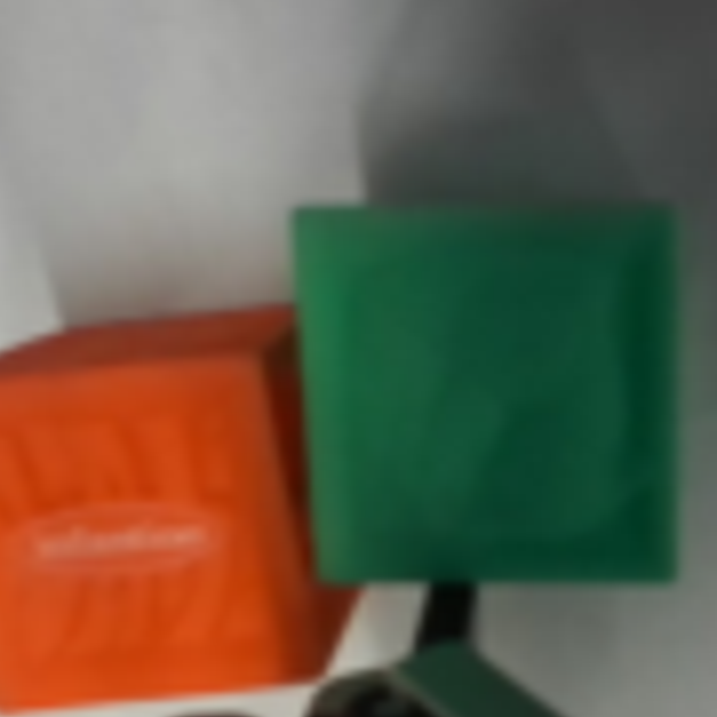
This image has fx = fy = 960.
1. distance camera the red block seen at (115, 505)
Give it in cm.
14.8 cm
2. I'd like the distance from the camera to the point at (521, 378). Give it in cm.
12.9 cm
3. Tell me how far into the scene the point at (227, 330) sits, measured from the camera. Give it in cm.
16.6 cm
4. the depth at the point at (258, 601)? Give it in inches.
5.8 in
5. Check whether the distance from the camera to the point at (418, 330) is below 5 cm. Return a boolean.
false
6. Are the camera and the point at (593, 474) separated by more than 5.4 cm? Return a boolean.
true
